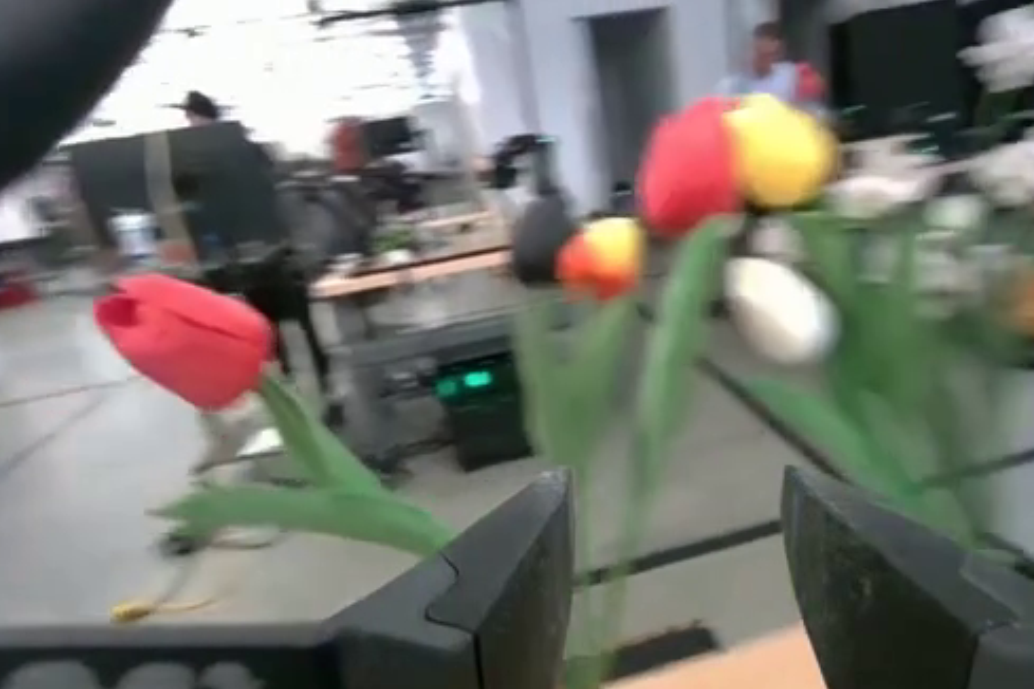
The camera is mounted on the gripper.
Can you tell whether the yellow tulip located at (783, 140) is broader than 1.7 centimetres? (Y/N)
Y.
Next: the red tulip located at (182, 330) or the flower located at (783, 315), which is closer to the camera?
The red tulip.
